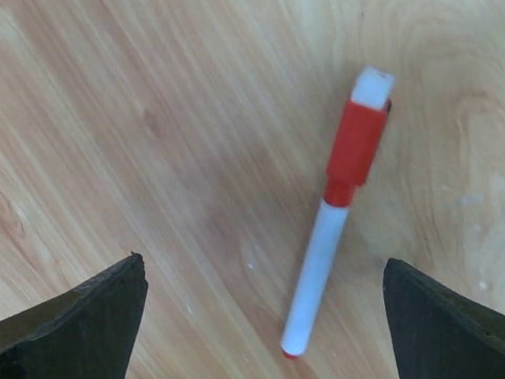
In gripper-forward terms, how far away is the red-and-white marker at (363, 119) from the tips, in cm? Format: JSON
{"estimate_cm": 1.5}
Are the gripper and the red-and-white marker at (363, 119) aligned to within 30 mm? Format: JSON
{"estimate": false}
